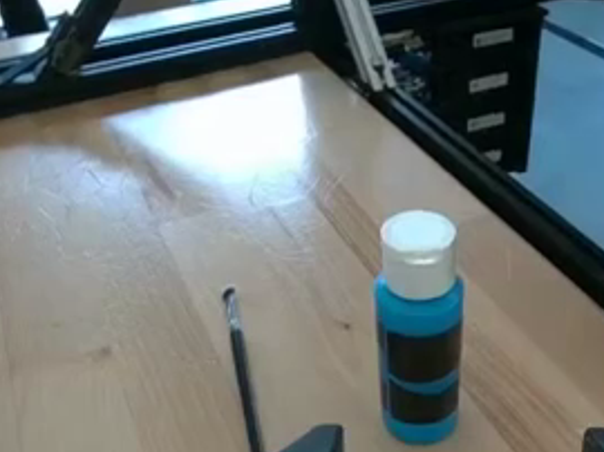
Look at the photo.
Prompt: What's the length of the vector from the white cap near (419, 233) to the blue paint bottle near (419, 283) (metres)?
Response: 0.017 metres

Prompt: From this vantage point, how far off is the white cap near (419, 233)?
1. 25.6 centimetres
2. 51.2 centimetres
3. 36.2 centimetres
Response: 1

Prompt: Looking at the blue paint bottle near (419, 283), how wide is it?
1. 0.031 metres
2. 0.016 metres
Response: 1

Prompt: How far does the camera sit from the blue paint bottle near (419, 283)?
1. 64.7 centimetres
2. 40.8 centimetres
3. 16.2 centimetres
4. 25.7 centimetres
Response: 4

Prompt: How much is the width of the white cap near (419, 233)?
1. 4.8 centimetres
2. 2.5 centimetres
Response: 2

